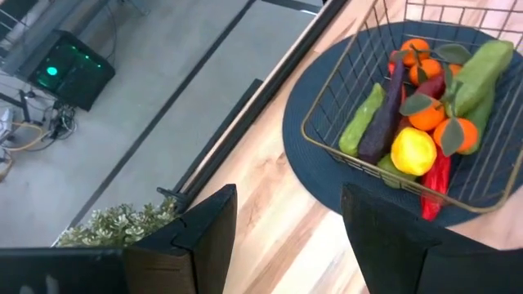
If the camera rolled a full turn around its lens axis, which side of the image would the purple eggplant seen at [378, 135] be on, left or right?
=> Right.
Swinging the camera right or left would put the basket seen at [485, 176] farther from the centre of view. Which is it?
=> Left.
If someone blew on the long red pepper seen at [436, 178] from the side facing away from the middle of the photo, which way would it drift in the image, left or right?
=> Left.
